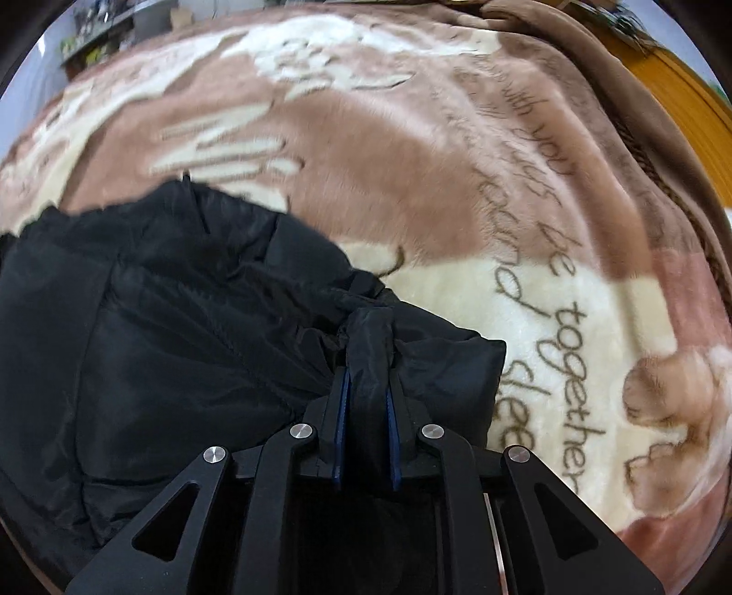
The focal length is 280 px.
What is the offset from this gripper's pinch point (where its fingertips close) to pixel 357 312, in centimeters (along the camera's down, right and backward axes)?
(-3.4, -0.4, -0.7)

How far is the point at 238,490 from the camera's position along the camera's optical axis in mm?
60

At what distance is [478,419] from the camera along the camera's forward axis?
0.383 ft

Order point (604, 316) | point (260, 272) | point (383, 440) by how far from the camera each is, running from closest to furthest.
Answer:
point (383, 440) < point (260, 272) < point (604, 316)

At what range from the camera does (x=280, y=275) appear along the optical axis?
0.144m

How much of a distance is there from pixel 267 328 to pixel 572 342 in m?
0.207

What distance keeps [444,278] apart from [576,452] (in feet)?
0.546

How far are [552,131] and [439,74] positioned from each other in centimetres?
17.6

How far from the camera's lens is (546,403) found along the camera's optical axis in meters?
0.152

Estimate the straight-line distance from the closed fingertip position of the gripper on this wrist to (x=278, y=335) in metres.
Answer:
0.049

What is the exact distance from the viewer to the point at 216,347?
128mm

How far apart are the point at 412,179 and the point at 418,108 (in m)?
0.115

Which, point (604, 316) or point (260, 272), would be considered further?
point (604, 316)

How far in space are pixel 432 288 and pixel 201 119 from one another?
1.005 feet

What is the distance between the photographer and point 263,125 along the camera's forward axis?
225 mm

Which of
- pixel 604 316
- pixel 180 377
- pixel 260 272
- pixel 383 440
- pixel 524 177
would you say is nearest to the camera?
pixel 383 440

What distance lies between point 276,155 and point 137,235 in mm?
139

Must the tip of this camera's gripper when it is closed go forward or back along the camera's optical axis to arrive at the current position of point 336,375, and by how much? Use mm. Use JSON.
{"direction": "back", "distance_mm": 22}

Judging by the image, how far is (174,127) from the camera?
0.221 meters

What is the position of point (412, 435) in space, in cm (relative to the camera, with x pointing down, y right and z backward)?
(3.7, 1.4, -7.5)

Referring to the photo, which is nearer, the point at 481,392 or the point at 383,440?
the point at 383,440

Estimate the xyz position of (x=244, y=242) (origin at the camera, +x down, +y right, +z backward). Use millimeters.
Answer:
(-37, -69, -150)

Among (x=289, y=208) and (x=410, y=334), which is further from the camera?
(x=289, y=208)

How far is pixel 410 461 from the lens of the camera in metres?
0.068

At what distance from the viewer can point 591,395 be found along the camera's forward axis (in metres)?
0.156

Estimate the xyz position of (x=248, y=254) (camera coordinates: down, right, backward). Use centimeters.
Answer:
(-3.0, -6.6, -14.9)

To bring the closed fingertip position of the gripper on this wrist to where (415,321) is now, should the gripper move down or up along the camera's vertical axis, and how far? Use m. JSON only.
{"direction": "up", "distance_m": 0.029}
